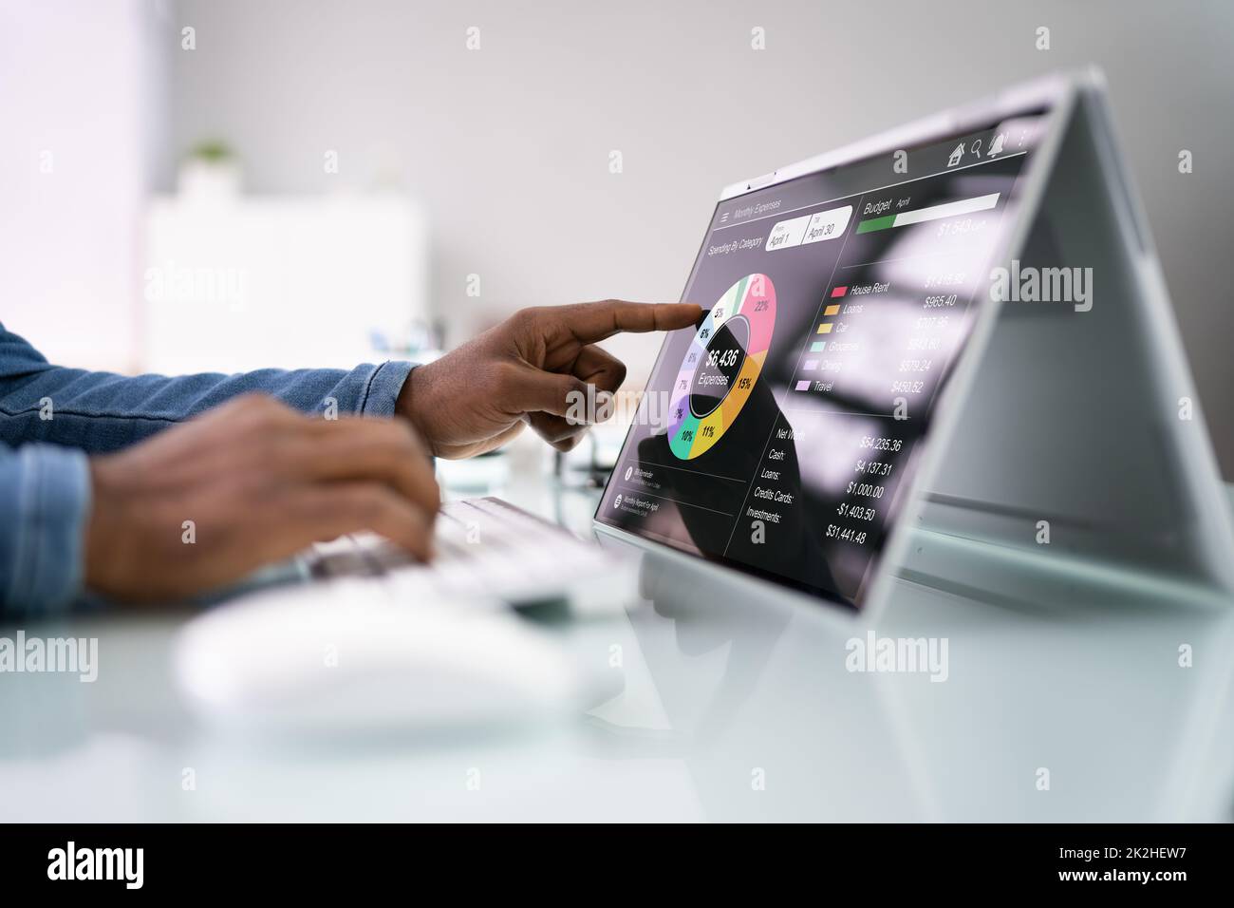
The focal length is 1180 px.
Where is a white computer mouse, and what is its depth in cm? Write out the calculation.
Pixel: (373, 662)
Endpoints: (173, 655), (584, 673)
Size in pixels = √((584 - 173)² + (673 - 655)²) = 411 px
True size ≈ 10.5 cm
Depth = focal length × true size / size in pixels = 1180 × 10.5 / 411 = 30.1 cm
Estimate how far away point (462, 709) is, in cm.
30.3
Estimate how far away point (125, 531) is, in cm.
36.6
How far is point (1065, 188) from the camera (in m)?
0.438
